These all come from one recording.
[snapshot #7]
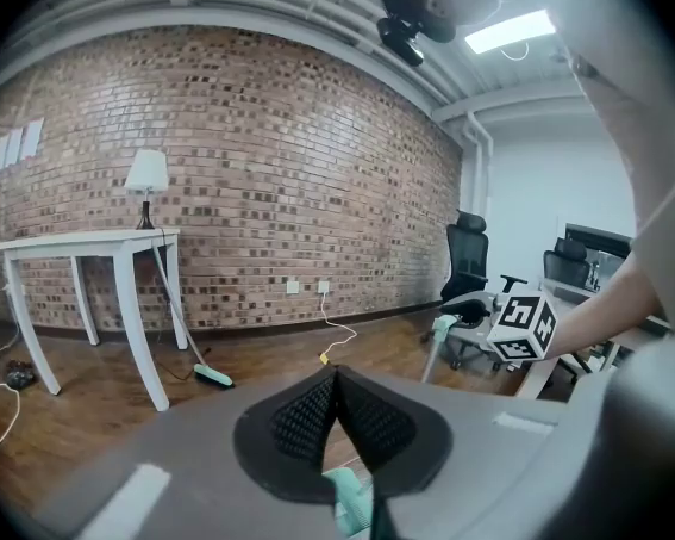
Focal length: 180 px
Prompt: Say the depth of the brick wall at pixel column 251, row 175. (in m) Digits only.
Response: 1.01

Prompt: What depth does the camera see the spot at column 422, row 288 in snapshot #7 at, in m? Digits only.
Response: 2.13

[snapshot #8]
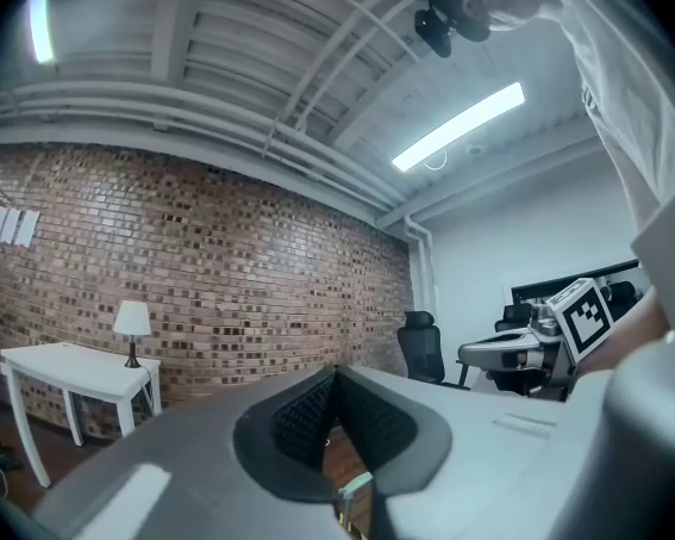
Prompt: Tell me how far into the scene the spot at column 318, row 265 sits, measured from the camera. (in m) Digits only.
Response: 1.80

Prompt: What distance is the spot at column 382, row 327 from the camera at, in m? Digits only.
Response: 2.15

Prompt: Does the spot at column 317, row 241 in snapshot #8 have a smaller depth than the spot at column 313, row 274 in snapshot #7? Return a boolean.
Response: false

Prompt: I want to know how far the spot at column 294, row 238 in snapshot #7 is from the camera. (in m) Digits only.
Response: 1.24

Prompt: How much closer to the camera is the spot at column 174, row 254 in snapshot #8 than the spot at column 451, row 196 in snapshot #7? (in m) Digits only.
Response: 1.06

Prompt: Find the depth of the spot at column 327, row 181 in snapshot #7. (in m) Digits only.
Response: 1.27

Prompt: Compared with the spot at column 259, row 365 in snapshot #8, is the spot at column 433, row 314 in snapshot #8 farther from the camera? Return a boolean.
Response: true

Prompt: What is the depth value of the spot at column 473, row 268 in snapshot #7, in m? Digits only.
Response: 1.36

